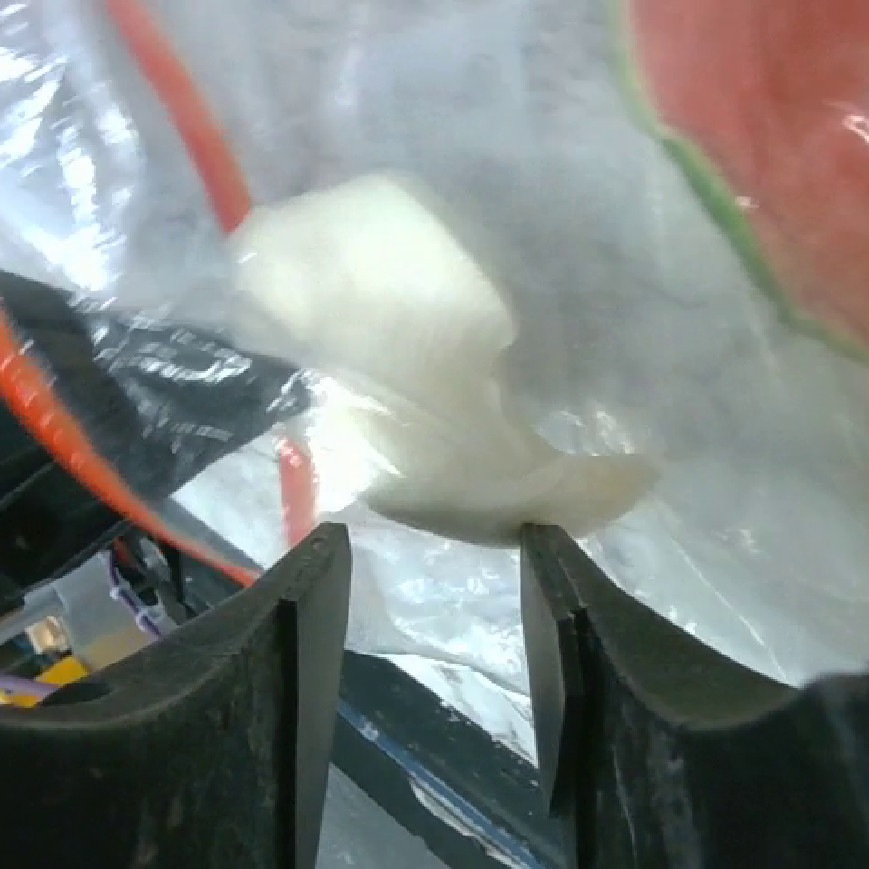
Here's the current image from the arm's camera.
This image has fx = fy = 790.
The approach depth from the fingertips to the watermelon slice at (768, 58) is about forty millimetres.
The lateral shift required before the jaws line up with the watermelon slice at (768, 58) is fifty-three millimetres right.
